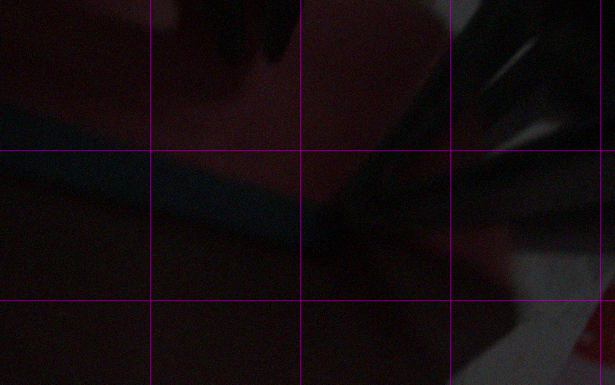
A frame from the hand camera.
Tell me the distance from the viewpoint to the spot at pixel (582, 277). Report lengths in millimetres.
460 mm.

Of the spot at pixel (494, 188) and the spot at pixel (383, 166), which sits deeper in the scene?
The spot at pixel (383, 166).

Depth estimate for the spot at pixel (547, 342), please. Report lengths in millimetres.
460 mm.

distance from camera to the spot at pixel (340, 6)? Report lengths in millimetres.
120 mm.

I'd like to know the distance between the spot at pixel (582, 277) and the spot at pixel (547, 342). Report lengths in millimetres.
75 mm.

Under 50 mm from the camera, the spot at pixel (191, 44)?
No.

